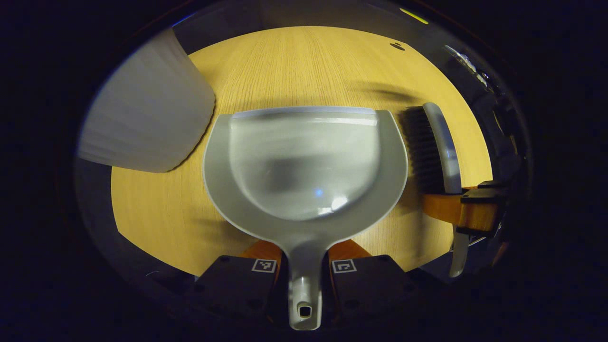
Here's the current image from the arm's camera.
estimated 3D distance, pixel (356,213) to pixel (366,84):
17cm
closer to camera (pixel (321,136) vs pixel (281,256)):
Pixel (281,256)
Euclidean distance pixel (333,255) to the dustpan at (306,166):
9cm
camera range to pixel (263,215):
13cm
